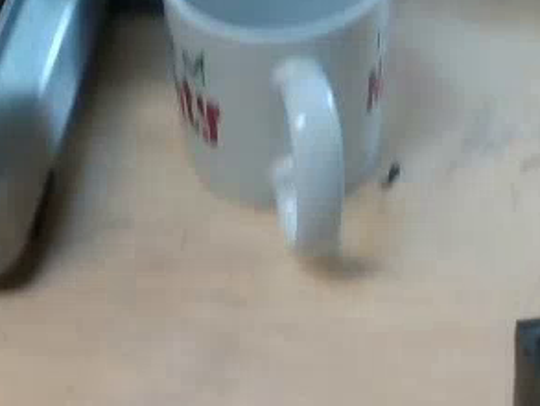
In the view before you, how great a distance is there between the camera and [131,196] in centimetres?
45.0

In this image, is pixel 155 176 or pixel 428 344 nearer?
pixel 428 344

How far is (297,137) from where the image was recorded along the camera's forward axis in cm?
36.8

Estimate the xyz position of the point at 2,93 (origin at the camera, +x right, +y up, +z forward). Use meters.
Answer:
(-0.100, 0.041, 0.414)

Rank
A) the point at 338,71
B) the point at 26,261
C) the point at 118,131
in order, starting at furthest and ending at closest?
the point at 118,131 → the point at 26,261 → the point at 338,71

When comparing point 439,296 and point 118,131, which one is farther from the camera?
point 118,131

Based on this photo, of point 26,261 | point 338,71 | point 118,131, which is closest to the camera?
point 338,71

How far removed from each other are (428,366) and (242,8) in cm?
15.7

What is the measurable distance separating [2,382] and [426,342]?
15.0 centimetres

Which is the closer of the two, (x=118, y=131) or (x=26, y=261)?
(x=26, y=261)

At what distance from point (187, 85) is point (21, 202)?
7.4cm

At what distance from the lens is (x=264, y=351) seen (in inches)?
15.83

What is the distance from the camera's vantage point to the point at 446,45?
506mm

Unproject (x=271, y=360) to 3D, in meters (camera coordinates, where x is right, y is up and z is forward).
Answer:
(0.001, -0.056, 0.400)

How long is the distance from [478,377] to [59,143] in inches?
7.14

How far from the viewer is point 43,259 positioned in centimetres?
43.1

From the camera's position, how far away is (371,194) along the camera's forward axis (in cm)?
44.9

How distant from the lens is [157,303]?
1.365 feet

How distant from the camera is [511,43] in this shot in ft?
1.66

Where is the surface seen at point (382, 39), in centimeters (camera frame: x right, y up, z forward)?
(4.0, 5.9, 40.7)

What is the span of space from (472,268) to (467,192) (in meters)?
0.04

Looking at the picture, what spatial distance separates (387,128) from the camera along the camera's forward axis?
1.553ft
